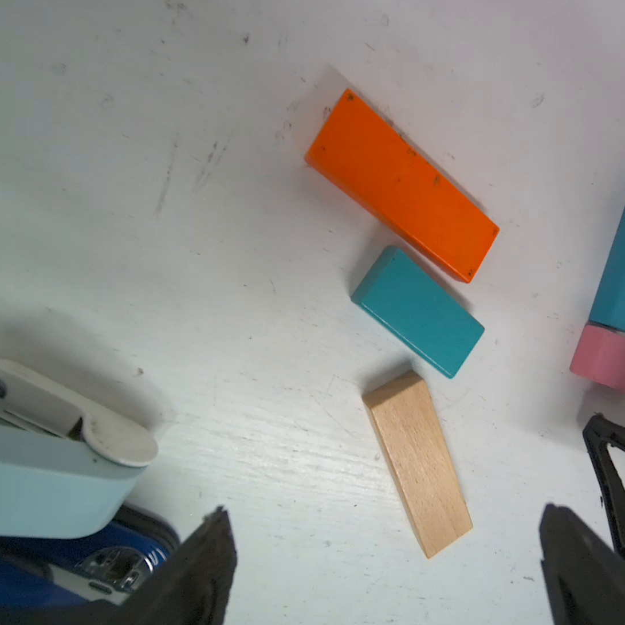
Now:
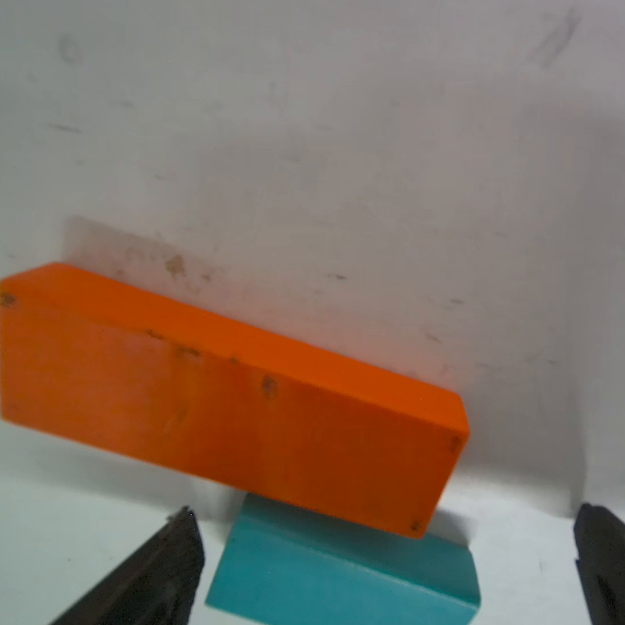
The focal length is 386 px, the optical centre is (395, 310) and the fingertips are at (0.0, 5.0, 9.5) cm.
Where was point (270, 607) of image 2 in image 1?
[390, 308]
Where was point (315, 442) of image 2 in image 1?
[445, 214]
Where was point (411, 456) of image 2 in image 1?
[478, 234]
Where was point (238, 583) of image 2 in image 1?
[377, 287]
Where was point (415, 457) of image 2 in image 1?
[478, 235]
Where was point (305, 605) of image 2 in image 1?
[410, 310]
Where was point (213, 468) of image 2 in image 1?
[397, 214]
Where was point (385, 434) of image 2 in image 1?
[471, 219]
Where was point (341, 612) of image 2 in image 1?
[426, 319]
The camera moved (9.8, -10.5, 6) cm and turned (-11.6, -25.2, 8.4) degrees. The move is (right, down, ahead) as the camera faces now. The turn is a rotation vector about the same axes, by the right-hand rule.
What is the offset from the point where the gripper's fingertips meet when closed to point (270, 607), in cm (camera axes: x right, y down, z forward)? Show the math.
In image 1: (390, 308)
Lens distortion: small
Without the rotation = (390, 308) rotated by (11.6, 25.2, -8.4) degrees = (566, 211)
Shift in y = 211 - 607 = -396 px
Pixels from centre = 211 - 310 = -99 px
Depth = (focal length × move down - pixels from centre × move ahead) / shift = (386 × (-10.5) - (-99) × 6) / (-396) = (-4053 - (-594)) / (-396) = -3459 / (-396) = 8.7 cm
Right of the camera ≈ -2.8 cm
Down from the camera ≈ 6.3 cm
Offset = (right, down, depth) - fingertips = (-2.8, 6.3, 8.7) - (0.0, 5.0, 9.5) = (-2.8, 1.3, -0.8) cm
Between the fingers? maybe
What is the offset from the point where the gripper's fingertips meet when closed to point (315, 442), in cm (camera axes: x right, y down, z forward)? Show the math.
In image 1: (445, 214)
Lens distortion: small
Without the rotation = (445, 214) rotated by (11.6, 25.2, -8.4) degrees = (628, 75)
Shift in y = 75 - 442 = -367 px
Pixels from centre = 75 - 310 = -235 px
Depth = (focal length × move down - pixels from centre × move ahead) / shift = (386 × (-10.5) - (-235) × 6) / (-367) = (-4053 - (-1410)) / (-367) = -2643 / (-367) = 7.2 cm
Right of the camera ≈ -1.5 cm
Down from the camera ≈ 2.3 cm
Offset = (right, down, depth) - fingertips = (-1.5, 2.3, 7.2) - (0.0, 5.0, 9.5) = (-1.5, -2.7, -2.3) cm
Between the fingers? no
